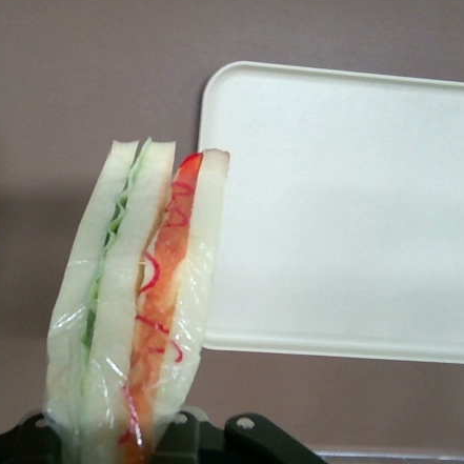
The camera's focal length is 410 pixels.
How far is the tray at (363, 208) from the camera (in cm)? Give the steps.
True size ≈ 27.7 cm
Opposite edges: (347, 357), (364, 74)
Size in pixels = √((364 − 347)² + (357 − 74)²) = 284 px
Depth = focal length × true size ÷ size in pixels = 410 × 27.7 ÷ 284 = 40.0 cm
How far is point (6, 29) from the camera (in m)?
0.345
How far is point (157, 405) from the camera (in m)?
0.116
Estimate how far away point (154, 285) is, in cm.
13.2
